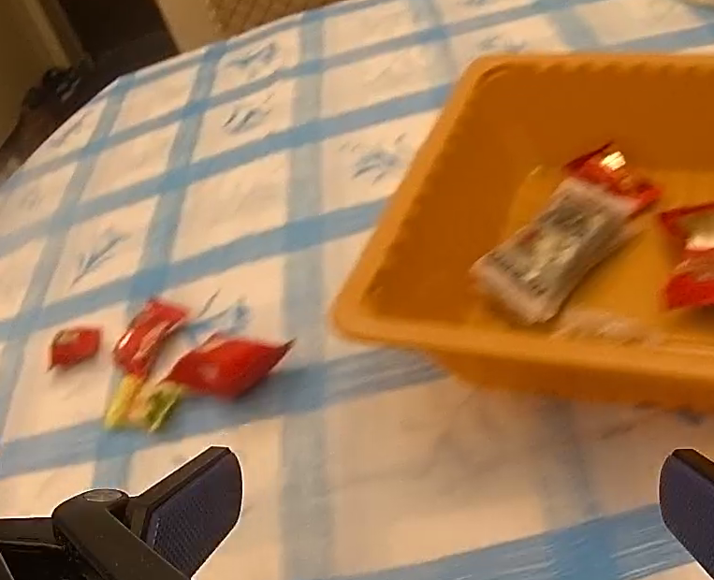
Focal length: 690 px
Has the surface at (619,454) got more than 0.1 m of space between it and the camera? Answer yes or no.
Yes
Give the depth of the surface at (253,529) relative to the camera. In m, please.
0.303 m
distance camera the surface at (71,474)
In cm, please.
36.2 cm
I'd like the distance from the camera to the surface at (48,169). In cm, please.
65.3 cm
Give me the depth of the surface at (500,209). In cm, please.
38.2 cm
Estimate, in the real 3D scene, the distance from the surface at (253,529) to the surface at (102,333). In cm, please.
19.7 cm
